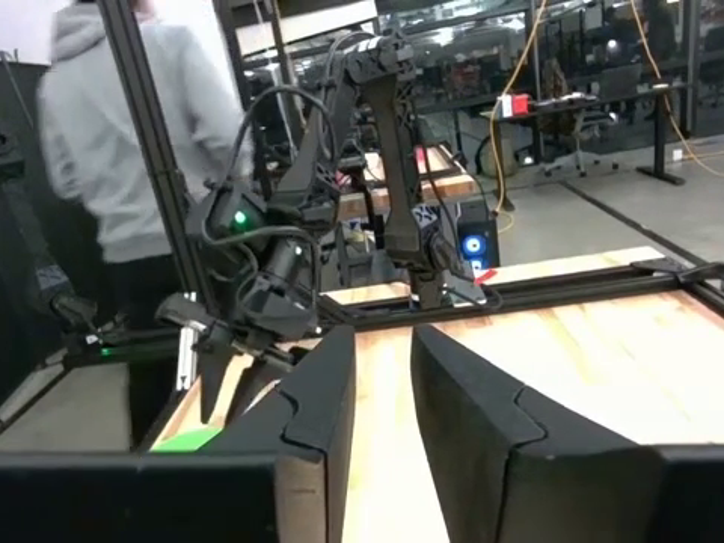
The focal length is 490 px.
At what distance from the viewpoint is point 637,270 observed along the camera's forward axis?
77.0 cm

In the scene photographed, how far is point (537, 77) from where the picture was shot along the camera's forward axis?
377.7 cm

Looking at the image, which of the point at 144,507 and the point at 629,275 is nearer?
the point at 144,507

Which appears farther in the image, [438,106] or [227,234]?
[438,106]

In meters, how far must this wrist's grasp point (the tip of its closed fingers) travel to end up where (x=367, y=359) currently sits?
0.60

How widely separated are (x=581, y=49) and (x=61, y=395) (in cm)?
417.0

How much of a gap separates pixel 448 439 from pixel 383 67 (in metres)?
0.59

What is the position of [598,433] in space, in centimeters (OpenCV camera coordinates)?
(3.0, 2.1, 6.3)

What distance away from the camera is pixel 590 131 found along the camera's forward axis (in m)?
4.15

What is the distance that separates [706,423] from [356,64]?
1.724 feet

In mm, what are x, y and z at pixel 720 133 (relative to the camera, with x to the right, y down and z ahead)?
(2853, -1101, 3967)

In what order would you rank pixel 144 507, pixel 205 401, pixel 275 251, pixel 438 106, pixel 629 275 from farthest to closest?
pixel 438 106 > pixel 629 275 > pixel 275 251 > pixel 205 401 > pixel 144 507

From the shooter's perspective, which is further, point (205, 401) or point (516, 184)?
point (516, 184)

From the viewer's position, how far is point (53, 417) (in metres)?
2.32

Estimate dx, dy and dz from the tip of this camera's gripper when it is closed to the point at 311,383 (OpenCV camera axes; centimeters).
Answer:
(-1.5, 0.0, -3.3)

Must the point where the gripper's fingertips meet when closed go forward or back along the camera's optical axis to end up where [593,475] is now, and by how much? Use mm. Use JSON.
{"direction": "back", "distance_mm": 63}

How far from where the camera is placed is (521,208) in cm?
393.7

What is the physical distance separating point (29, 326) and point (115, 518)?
320.5cm

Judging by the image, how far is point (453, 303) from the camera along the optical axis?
76.8cm

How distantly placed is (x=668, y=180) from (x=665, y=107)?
0.57 m

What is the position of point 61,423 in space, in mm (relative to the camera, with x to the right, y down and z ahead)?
(-1414, 711, 2245)

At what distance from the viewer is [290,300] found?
0.48 meters

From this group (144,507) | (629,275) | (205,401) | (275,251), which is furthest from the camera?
(629,275)

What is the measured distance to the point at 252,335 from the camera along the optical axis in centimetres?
47.9

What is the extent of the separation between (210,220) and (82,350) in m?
0.52

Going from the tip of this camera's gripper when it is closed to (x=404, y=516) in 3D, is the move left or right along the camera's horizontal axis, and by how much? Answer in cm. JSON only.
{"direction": "right", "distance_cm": 3.1}

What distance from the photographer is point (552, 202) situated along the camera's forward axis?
154.61 inches
